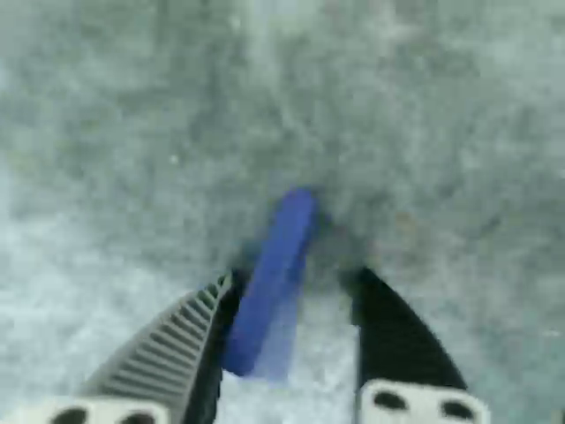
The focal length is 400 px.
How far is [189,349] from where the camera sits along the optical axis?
3.48 inches

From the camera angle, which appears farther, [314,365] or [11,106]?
[314,365]

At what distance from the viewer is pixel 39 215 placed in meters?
0.10

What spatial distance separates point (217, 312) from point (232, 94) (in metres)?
0.05

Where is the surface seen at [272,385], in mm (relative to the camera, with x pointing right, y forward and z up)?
(-3, 133, -57)

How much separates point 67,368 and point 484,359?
0.14m

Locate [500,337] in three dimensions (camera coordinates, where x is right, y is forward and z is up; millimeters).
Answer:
(72, 132, -41)

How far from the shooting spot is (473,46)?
3.53 inches

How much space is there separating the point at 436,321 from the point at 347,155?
0.07m

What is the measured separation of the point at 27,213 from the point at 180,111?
0.160 feet

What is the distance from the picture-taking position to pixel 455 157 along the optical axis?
102 millimetres

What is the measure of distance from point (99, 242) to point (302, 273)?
5.6cm

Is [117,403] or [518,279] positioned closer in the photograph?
[117,403]

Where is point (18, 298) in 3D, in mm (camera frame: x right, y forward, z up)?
(-75, 113, -24)

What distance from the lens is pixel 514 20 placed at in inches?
3.48

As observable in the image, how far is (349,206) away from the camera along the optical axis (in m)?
0.11

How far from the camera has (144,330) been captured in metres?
0.09

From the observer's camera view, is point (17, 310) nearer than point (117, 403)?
No

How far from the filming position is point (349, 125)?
9.7cm

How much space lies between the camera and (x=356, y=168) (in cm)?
10.2

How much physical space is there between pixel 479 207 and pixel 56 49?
0.11m
